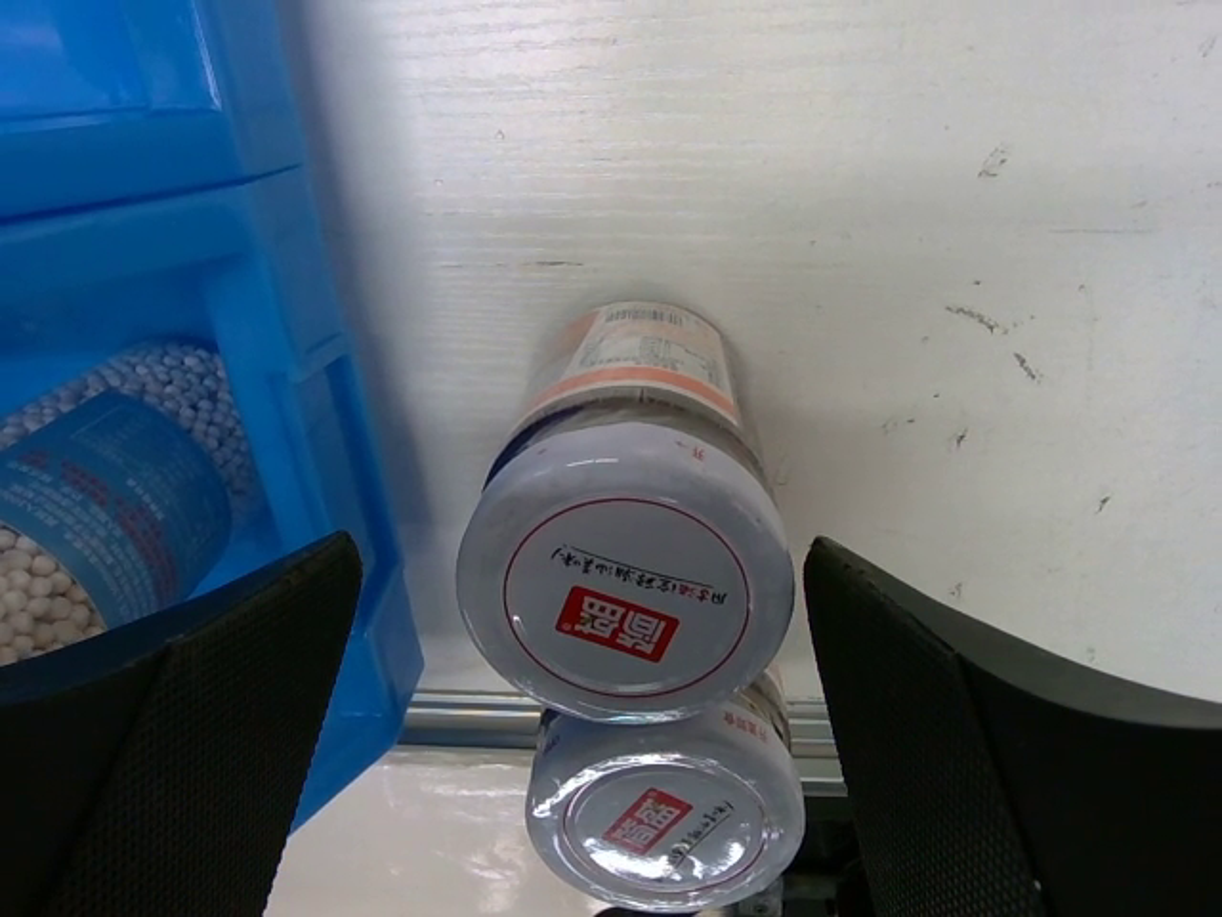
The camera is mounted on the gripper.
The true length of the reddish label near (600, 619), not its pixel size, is 0.020 m.
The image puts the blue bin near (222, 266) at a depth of 0.148 m.
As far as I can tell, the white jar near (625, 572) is 0.131 m from the camera.
